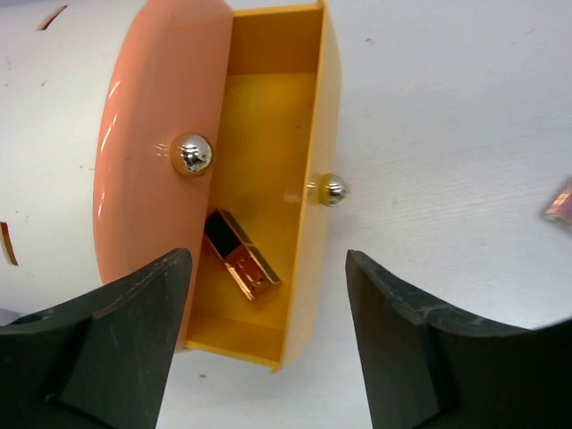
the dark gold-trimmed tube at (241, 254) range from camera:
261 mm.
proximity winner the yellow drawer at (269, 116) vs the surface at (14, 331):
The surface at (14, 331).
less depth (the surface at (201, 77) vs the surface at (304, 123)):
The surface at (201, 77).
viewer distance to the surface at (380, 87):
372 mm.
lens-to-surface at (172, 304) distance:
129 mm.
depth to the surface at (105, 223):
144 mm.
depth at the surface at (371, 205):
359 mm.
